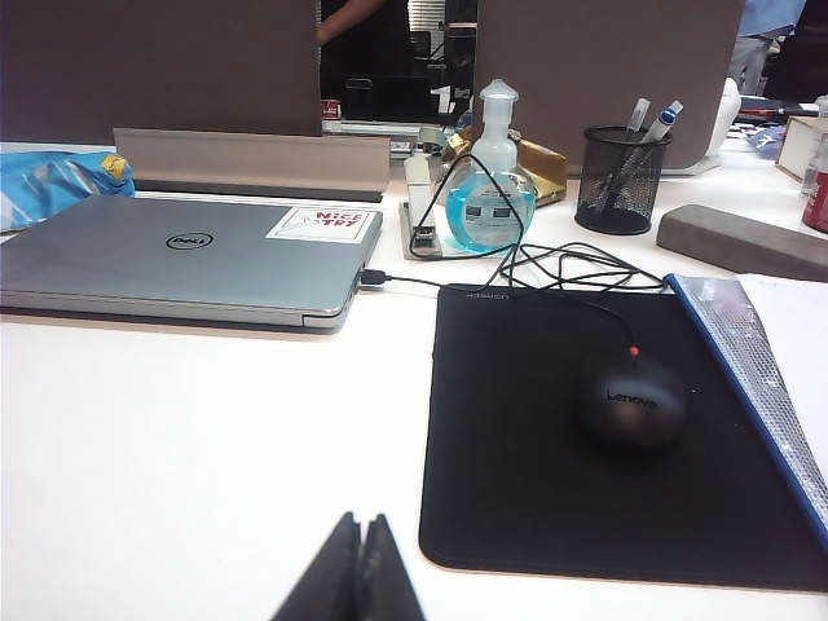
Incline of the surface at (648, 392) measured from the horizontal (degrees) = 8
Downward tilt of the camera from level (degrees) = 29
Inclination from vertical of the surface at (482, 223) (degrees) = 0
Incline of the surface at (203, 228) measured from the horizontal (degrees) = 0
